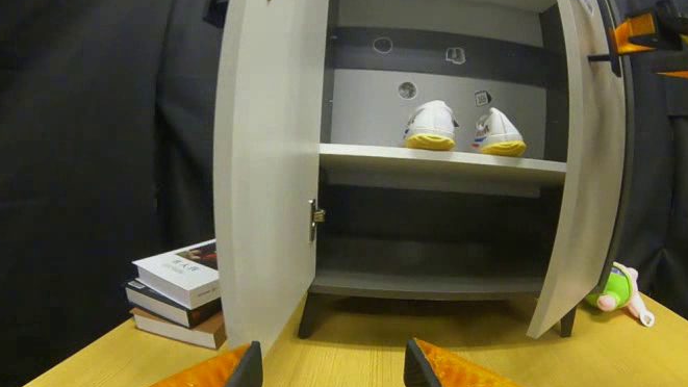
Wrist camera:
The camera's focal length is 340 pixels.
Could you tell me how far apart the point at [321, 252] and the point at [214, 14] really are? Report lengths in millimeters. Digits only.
477

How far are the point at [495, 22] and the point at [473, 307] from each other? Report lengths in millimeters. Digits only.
736

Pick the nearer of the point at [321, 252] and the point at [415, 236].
point at [321, 252]

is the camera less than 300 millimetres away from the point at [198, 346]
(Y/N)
N

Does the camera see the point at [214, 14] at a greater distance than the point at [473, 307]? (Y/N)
N

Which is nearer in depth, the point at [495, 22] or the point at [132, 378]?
point at [132, 378]

